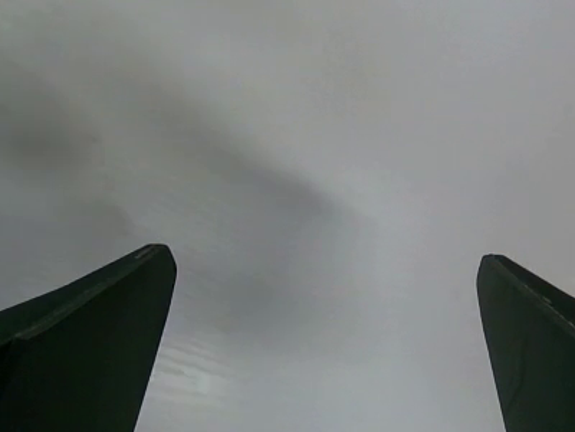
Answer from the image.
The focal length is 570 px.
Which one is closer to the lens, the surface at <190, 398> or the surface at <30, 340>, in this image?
the surface at <30, 340>
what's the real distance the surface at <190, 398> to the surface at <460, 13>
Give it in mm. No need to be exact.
189 mm
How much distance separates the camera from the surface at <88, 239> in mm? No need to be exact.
181 mm
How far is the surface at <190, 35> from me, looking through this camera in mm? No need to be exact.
176 mm
